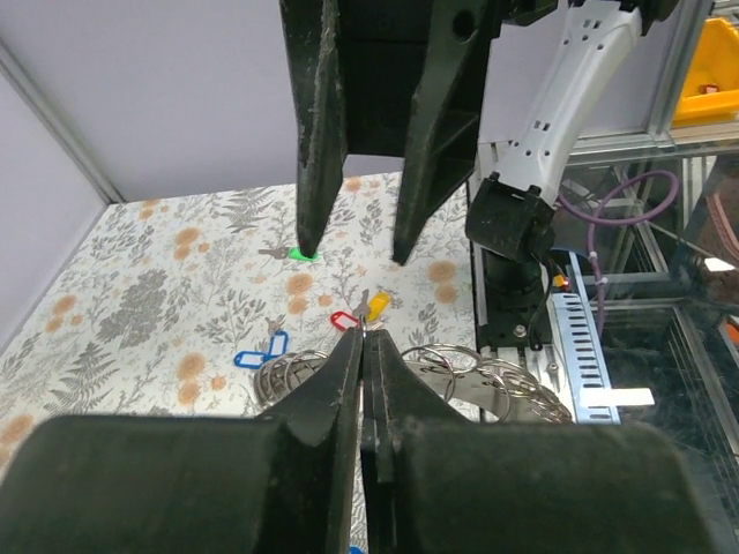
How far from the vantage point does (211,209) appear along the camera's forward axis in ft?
2.679

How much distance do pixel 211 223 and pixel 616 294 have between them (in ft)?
3.061

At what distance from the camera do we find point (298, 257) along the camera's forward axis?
0.683 m

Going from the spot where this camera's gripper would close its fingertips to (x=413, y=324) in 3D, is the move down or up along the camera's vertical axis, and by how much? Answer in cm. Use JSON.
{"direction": "down", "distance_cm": 3.4}

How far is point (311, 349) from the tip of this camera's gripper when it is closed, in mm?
431

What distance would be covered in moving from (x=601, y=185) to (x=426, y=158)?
65.2 cm

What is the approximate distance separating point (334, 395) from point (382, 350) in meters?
0.033

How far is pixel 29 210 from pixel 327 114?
84.4cm

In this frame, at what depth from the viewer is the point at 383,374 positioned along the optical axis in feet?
0.331

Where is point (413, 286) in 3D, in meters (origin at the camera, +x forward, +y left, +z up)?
(0.602, -0.056, -0.005)

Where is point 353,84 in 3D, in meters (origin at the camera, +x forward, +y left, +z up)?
(0.189, 0.008, 0.084)

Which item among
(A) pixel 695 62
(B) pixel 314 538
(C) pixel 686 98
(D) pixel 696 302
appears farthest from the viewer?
(D) pixel 696 302

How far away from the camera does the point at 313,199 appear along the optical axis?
0.500 ft

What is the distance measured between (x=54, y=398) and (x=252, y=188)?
45.5 cm

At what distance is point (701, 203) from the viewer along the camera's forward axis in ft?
2.584

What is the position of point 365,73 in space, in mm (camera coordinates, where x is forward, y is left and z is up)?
(186, 3, 87)

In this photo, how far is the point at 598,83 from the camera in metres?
0.431

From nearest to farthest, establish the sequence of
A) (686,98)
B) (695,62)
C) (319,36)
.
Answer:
(319,36) → (686,98) → (695,62)

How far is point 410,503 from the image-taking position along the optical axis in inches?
1.24

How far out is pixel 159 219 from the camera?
0.828 metres

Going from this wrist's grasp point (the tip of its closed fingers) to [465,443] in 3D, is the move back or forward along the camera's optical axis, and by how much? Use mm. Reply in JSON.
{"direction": "back", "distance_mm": 117}

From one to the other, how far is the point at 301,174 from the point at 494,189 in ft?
1.176

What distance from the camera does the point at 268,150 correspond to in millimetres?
824

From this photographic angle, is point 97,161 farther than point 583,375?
Yes

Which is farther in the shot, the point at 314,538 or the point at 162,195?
the point at 162,195

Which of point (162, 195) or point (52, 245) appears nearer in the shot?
point (52, 245)

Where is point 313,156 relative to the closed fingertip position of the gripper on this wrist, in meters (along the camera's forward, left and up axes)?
(0.003, 0.016, 0.061)
